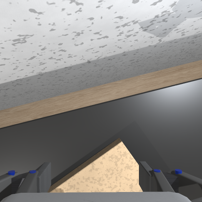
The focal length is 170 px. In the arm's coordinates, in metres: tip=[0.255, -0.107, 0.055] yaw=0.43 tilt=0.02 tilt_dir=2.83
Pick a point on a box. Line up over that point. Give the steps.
Box: pixel (103, 173)
Where the gripper would land: (95, 144)
Gap right in the picture ≈ 0.010 m
Gap up in the picture ≈ -0.032 m
Picture right, in the arm's axes = (cos(yaw), sin(yaw)) = (cos(0.43), sin(0.43)) = (0.909, 0.417)
Picture up, in the arm's axes = (-sin(yaw), cos(yaw)) = (-0.417, 0.909)
Move = gap right × picture right + gap up × picture up = 0.010 × (0.909, 0.417) + (-0.032) × (-0.417, 0.909) = (0.022, -0.025) m
Goal = tip + move = (0.255, -0.107) + (0.022, -0.025) = (0.277, -0.132) m
Length of the move = √(0.022² + (-0.025)²) = 0.033 m
Lined up before moving (within 0.02 m)? 0.033 ≥ 0.02, so no
